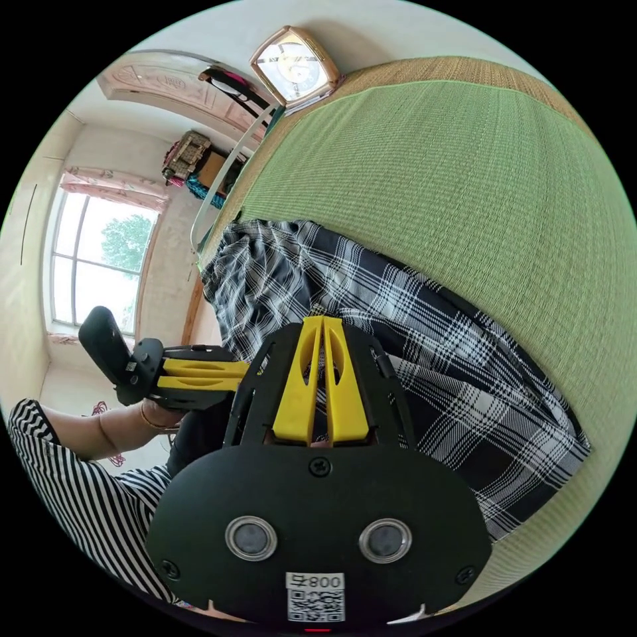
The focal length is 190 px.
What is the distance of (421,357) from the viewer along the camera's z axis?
120mm

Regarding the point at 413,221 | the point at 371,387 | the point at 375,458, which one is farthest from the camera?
the point at 413,221

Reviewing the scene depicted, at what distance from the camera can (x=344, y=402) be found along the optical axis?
0.228 ft

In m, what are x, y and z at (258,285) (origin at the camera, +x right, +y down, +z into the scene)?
(-0.097, -0.064, 0.296)

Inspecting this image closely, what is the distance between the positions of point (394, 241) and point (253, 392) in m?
0.173

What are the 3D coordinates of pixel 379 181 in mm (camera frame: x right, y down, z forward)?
(75, -171, 177)

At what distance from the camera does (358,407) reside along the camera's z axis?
0.222 ft

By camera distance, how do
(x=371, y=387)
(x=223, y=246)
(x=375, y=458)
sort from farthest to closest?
1. (x=223, y=246)
2. (x=371, y=387)
3. (x=375, y=458)

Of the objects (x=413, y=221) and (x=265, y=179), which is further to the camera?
(x=265, y=179)

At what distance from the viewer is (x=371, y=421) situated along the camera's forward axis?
0.062m

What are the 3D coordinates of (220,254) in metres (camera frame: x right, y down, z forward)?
(-0.235, -0.170, 0.399)

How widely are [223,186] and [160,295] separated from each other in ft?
6.087

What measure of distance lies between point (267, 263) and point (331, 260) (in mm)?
128

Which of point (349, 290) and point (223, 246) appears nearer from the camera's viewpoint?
point (349, 290)

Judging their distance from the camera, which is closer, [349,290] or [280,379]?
[280,379]

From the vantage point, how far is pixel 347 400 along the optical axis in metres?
0.070

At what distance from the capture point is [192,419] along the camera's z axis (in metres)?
0.275

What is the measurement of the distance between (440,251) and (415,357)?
9.3 centimetres

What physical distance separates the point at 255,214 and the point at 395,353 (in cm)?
43.4

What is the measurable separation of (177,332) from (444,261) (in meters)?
3.574

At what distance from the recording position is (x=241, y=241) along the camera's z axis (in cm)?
35.6

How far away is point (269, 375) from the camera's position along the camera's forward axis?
0.255 feet

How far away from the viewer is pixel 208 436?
0.863ft
